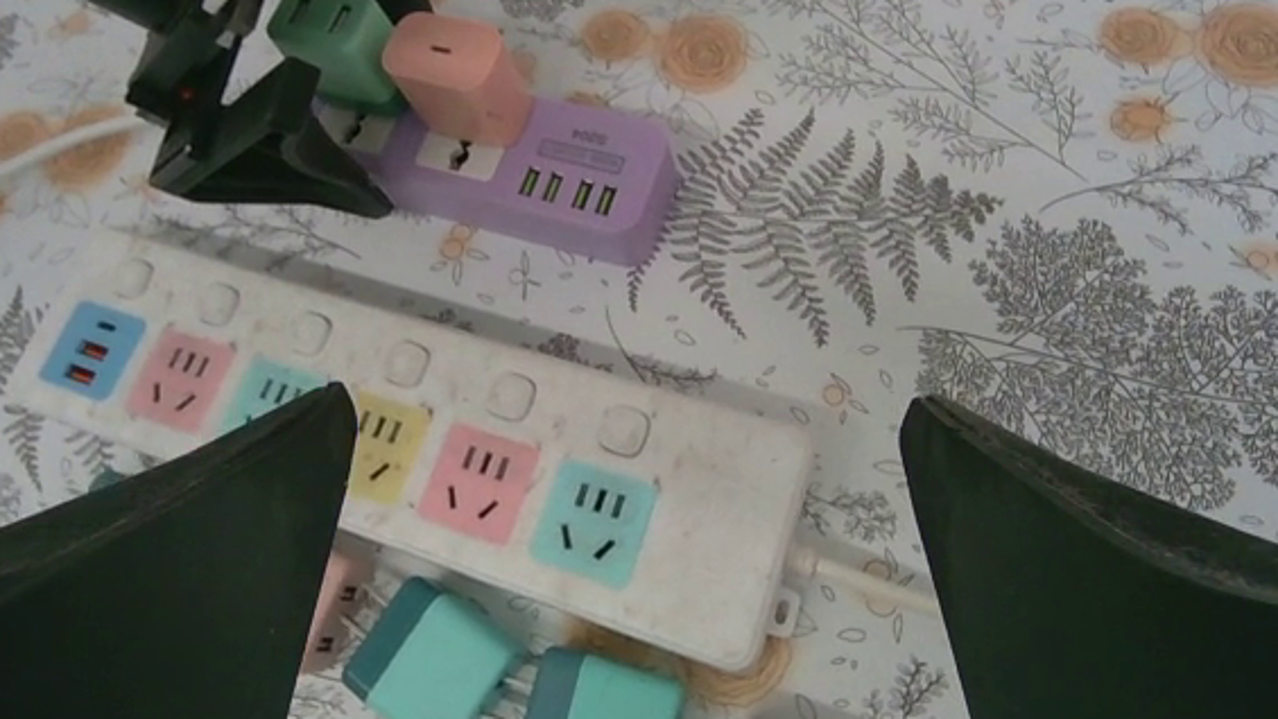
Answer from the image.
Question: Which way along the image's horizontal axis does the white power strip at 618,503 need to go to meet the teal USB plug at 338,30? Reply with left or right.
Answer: left

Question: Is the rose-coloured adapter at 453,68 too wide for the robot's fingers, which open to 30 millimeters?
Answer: Yes

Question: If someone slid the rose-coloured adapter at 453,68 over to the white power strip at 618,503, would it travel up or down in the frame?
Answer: down

